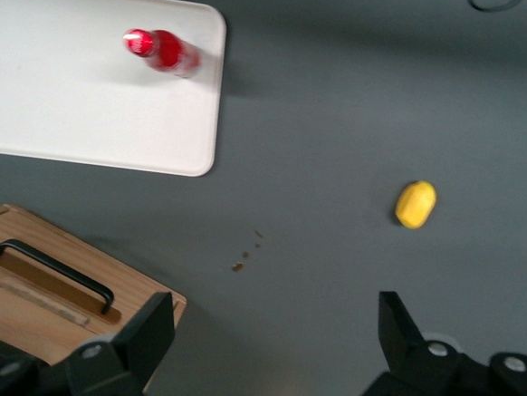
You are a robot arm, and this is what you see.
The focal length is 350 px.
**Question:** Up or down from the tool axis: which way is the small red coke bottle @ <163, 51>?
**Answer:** Shift up.

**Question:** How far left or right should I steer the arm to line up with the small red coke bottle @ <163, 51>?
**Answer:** 14.7 centimeters left or so.

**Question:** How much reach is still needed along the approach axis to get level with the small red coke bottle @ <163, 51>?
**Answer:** I'd say 27.9 centimeters.

